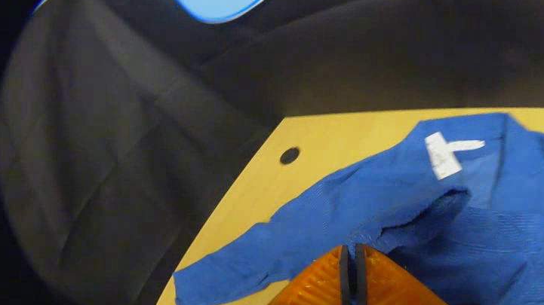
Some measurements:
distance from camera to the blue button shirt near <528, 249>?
Roughly 10.7 cm.
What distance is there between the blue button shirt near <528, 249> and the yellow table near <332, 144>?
Roughly 41.2 cm.
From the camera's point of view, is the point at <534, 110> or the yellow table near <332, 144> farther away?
The yellow table near <332, 144>.
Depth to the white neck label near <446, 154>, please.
Roughly 28.2 cm.
